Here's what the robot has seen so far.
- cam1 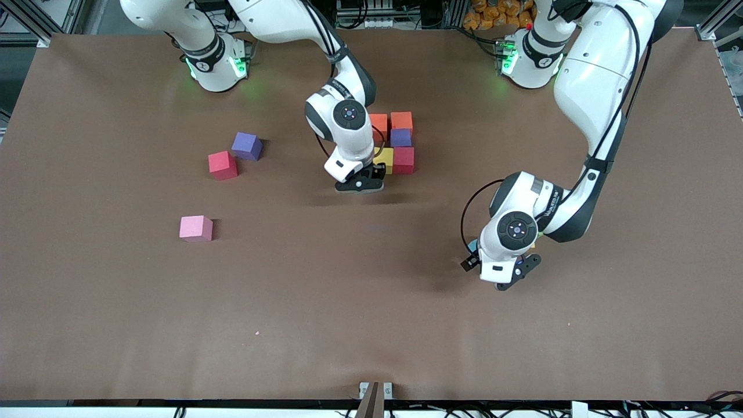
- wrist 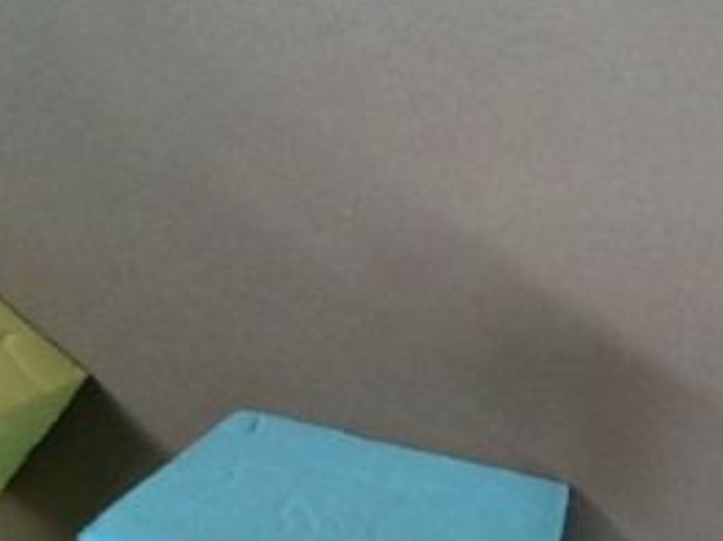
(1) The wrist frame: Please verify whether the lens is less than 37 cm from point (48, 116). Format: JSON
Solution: {"answer": true}
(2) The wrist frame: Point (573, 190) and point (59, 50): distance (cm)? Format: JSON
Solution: {"answer_cm": 9.3}
